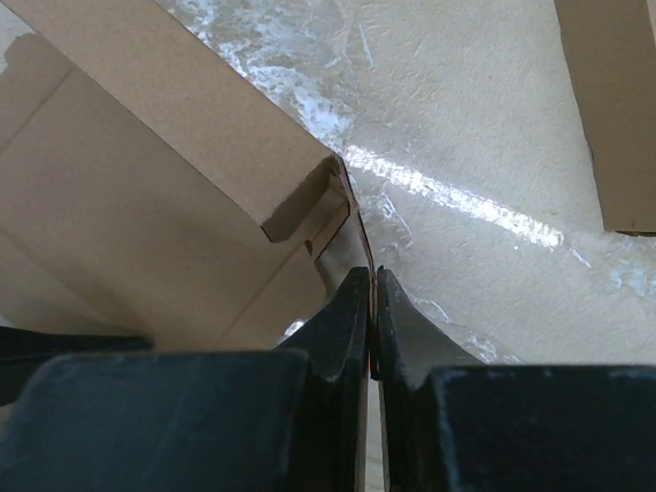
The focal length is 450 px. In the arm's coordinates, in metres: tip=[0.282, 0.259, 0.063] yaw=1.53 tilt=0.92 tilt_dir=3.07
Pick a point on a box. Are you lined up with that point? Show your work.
Box: pixel (647, 6)
Going straight down, the gripper lands at: (368, 269)
Error right in the image ≈ 0.093 m
Error up in the image ≈ 0.092 m
Image right, in the arm's axes = (cos(yaw), sin(yaw)) = (cos(1.53), sin(1.53)) = (0.041, 0.999)
Image up, in the arm's axes = (-sin(yaw), cos(yaw)) = (-0.999, 0.041)
Move = error right · image right + error up · image up = 0.093 · (0.041, 0.999) + 0.092 · (-0.999, 0.041) = (-0.088, 0.097) m
New position = tip + move = (0.282, 0.259) + (-0.088, 0.097) = (0.194, 0.356) m
Length of the move = √((-0.088)² + 0.097²) = 0.131 m
Lined up (within 0.02 m)? 0.131 ≥ 0.02, so no
